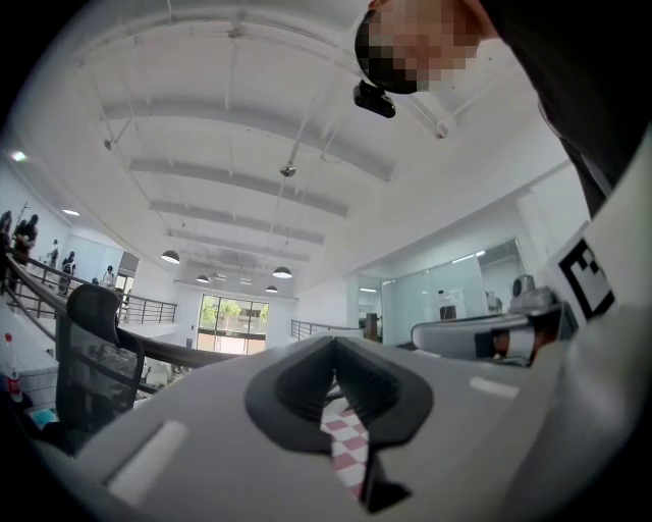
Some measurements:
[request] which is deeper the surface at (446, 145) or the surface at (309, 232)
Return JSON.
[reply] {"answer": "surface at (309, 232)"}
[request] What's the camera depth reading for the surface at (361, 139)? Answer in feet. Return JSON.
[reply] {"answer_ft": 6.5}
[request] Which has the lower depth value, the surface at (415, 244) or the surface at (294, 227)? Return JSON.
[reply] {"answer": "surface at (415, 244)"}
[request] Give the depth of the surface at (327, 128) relative to the camera. Answer in feet. Return JSON.
[reply] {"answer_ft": 5.9}
[request] So how far is the surface at (446, 145) from the surface at (361, 139)? Answer in feet. Return JSON.
[reply] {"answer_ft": 4.2}
[request] Find the depth of the surface at (281, 157). Answer in feet. Return JSON.
[reply] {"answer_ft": 7.8}
